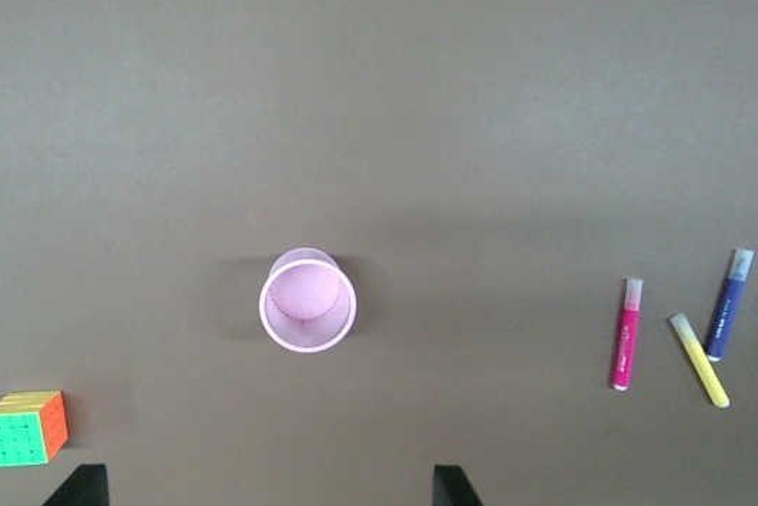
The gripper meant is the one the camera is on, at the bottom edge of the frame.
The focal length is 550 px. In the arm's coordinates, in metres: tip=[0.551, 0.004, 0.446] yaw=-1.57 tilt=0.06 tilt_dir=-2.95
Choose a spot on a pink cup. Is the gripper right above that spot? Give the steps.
Pink cup: pixel (307, 294)
Spot straight below the gripper: (292, 290)
Offset right in the image ≈ 0.016 m
Offset up in the image ≈ -0.004 m
Image right, in the arm's axes = (cos(yaw), sin(yaw)) = (cos(-1.57), sin(-1.57)) = (0.001, -1.000)
Image up, in the arm's axes = (-sin(yaw), cos(yaw)) = (1.000, 0.001)
Move = offset right × image right + offset up × image up = 0.016 × (0.001, -1.000) + (-0.004) × (1.000, 0.001) = (-0.004, -0.016) m
Target = tip + move = (0.551, 0.004) + (-0.004, -0.016) = (0.547, -0.012) m
Distance to move = √((-0.004)² + (-0.016)²) = 0.016 m
Lined up (within 0.02 m)? 0.016 < 0.02, so yes
